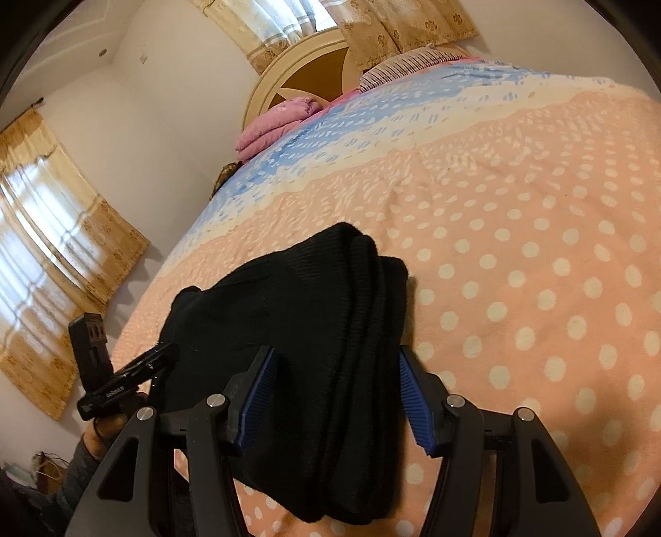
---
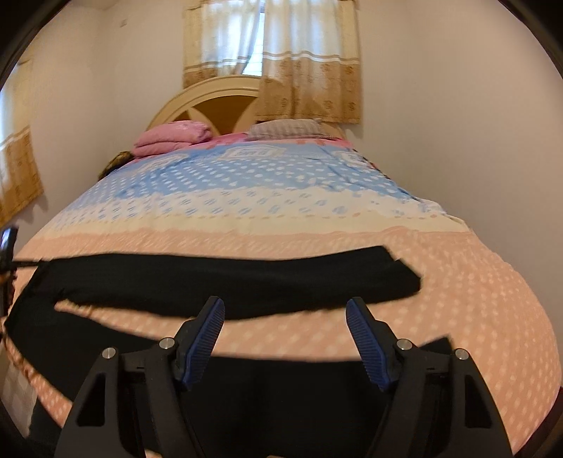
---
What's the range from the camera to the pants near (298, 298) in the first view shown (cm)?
About 13.9 centimeters
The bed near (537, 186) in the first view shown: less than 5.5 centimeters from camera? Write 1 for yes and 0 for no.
0
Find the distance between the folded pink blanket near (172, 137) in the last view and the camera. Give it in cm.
About 129.5 centimeters
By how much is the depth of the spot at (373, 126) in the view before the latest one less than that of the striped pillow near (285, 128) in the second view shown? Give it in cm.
94.4 centimeters
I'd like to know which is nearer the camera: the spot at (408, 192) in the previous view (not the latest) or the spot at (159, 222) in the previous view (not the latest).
The spot at (408, 192) in the previous view (not the latest)
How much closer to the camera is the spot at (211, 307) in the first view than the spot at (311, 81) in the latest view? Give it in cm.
121.0 centimeters
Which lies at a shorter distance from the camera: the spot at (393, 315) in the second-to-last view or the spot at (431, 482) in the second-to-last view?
The spot at (431, 482) in the second-to-last view
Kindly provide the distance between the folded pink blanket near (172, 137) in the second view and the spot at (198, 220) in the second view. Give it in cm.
About 125.2 centimeters
